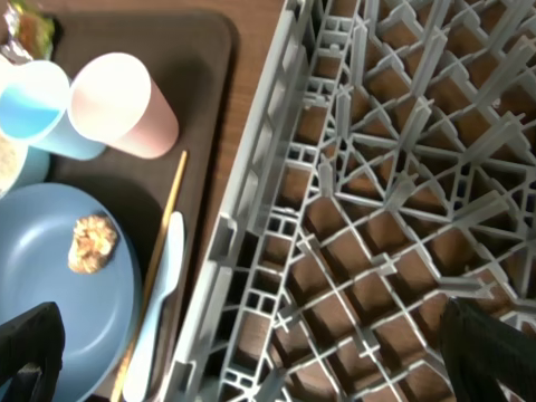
- How much more must the gripper move forward for its fingers to be level with the blue plate located at (8,274)? Reply in plain English.
- It's 228 mm.
- How much more must the gripper move forward for its fingers to be level with the pink cup? Reply in plain English.
- It's 278 mm.
- Find the left/right offset of the blue plate located at (8,274) relative to the tips of the gripper. Reply in plain English.
- About 253 mm to the left, I think.
- What side-to-side motion aligns the claw with the pink cup? Reply in plain English.
- Looks like 130 mm to the left.
